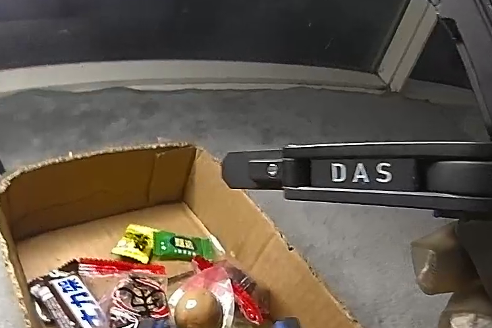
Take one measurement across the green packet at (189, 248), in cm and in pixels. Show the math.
Physical span ≈ 5.2 cm
Edges: (154, 243), (217, 253)
Span in pixels = √((217 − 154)² + (253 − 243)²) = 64 px
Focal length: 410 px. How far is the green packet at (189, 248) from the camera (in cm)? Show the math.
Depth = focal length × physical span ÷ span in pixels = 410 × 5.2 ÷ 64 = 33.3 cm
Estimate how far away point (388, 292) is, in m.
0.36
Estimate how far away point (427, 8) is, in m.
0.67
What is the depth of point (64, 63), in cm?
46.6
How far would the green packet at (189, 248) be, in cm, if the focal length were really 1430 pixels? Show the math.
Depth = focal length × physical span ÷ span in pixels = 1430 × 5.2 ÷ 64 = 116.2 cm
